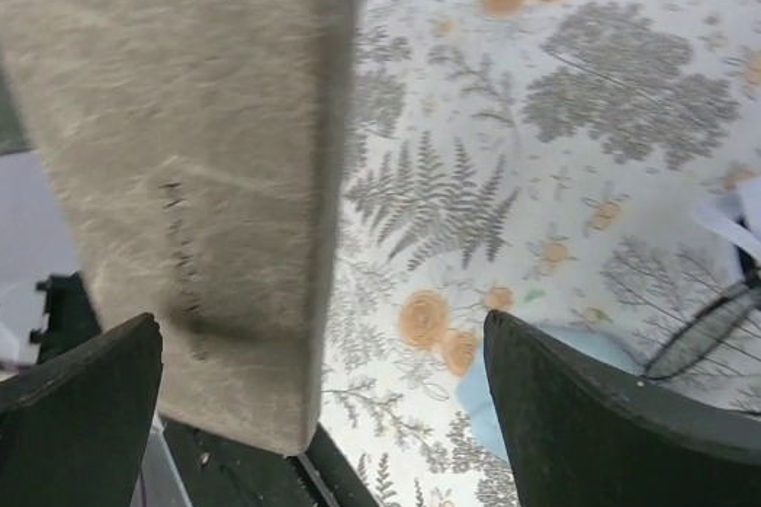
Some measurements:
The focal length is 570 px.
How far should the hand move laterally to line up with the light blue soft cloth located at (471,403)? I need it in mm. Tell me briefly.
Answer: Should be 88 millimeters right.
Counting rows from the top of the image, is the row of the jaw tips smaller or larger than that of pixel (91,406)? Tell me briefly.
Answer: The row number is smaller for the jaw tips.
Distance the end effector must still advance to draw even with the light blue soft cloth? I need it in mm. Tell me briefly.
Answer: The light blue soft cloth: 69 millimeters.
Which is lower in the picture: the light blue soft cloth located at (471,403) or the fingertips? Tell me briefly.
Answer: In the picture, the light blue soft cloth located at (471,403) appears lower than the fingertips.
